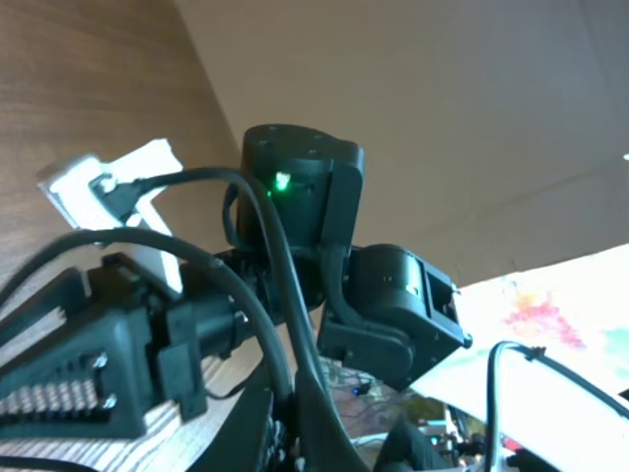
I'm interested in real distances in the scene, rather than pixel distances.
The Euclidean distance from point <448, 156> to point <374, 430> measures 220.4 cm.
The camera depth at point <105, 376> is 17.9 cm.
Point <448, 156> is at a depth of 81.2 cm.
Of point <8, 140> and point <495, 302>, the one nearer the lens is point <8, 140>.
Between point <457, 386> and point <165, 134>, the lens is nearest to point <457, 386>.
